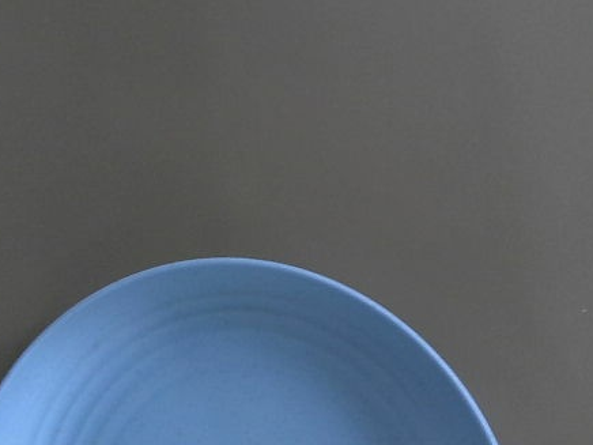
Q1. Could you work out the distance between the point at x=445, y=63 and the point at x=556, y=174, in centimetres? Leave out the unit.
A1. 6.9

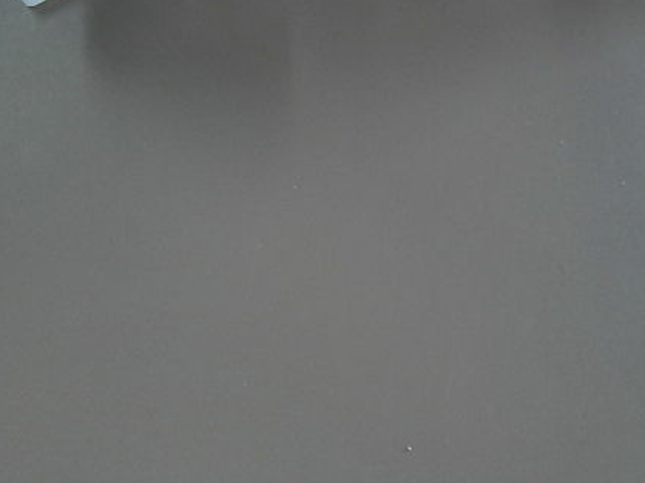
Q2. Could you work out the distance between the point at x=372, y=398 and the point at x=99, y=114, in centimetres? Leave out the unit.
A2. 23.1

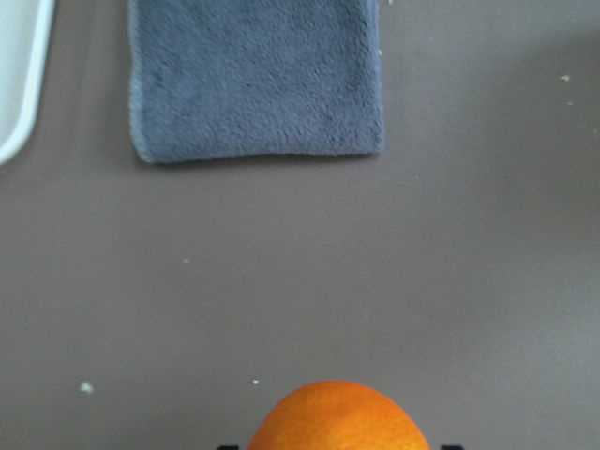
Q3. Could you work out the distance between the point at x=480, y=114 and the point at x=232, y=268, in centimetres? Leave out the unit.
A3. 14.8

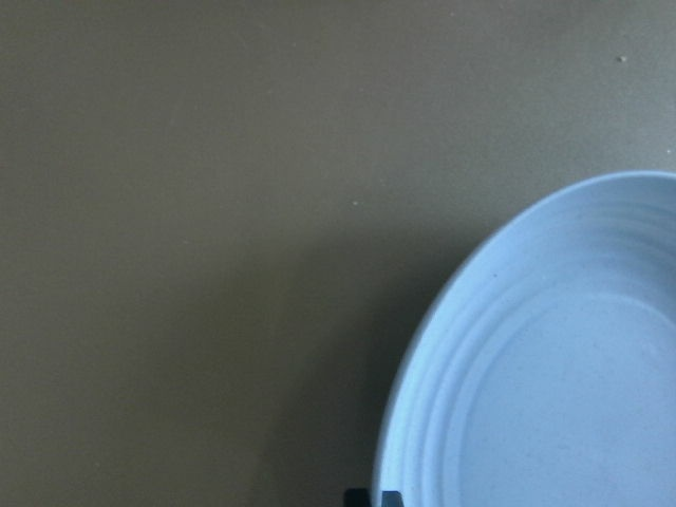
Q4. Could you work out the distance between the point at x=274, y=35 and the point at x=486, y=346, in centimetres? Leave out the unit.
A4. 14.2

